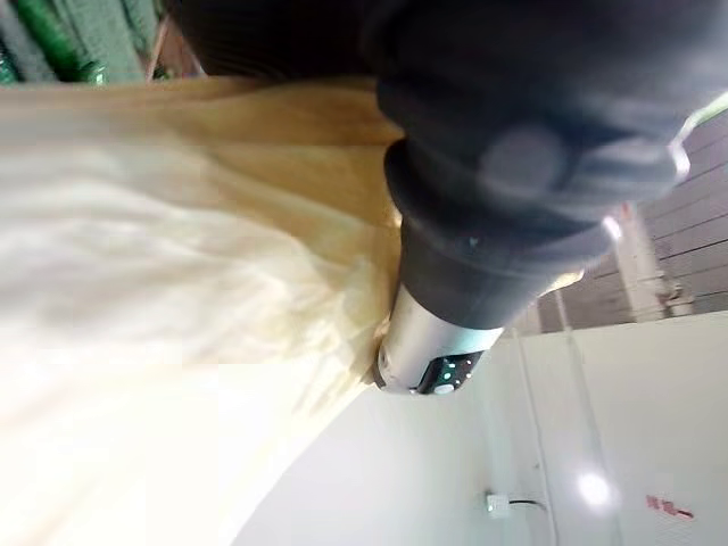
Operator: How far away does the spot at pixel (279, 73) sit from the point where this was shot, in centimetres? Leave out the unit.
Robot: 15.1
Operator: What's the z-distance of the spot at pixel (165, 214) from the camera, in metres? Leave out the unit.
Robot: 0.111
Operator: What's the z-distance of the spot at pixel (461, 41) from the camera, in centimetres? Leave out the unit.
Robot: 7.1
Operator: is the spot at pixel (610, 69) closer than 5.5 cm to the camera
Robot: no
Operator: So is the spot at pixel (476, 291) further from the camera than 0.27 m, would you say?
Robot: no
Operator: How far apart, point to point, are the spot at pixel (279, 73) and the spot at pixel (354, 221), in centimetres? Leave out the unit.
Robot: 7.5
